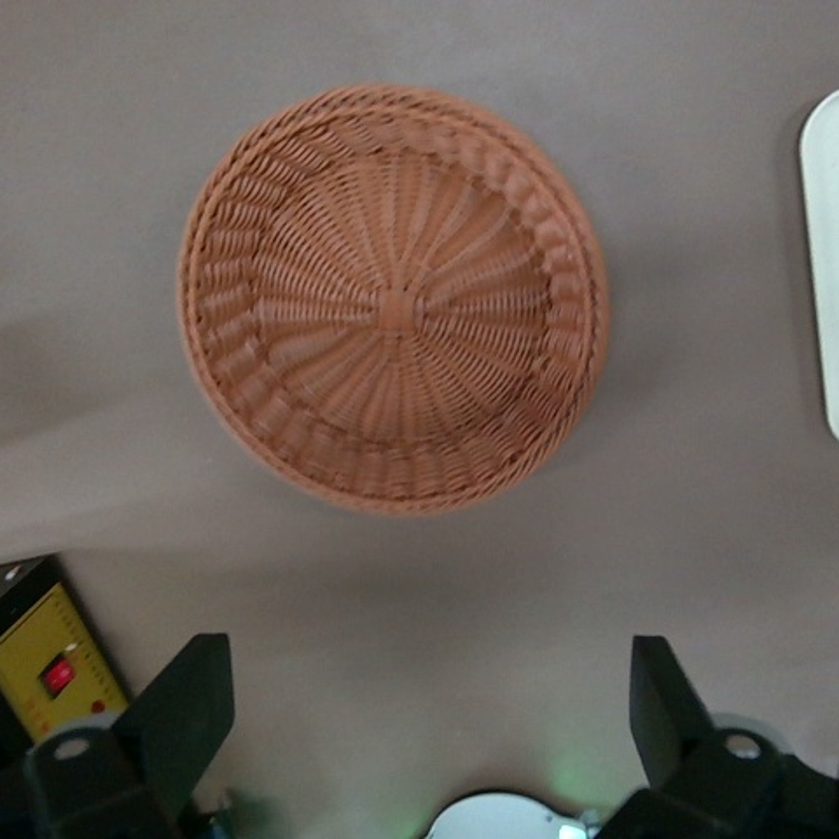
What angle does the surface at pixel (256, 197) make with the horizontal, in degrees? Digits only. 59
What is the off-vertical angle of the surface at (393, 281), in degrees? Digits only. 88
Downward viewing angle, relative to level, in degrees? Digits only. 68
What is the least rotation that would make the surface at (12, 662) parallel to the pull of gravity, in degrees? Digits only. 2
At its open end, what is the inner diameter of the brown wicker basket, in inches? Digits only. 10.8
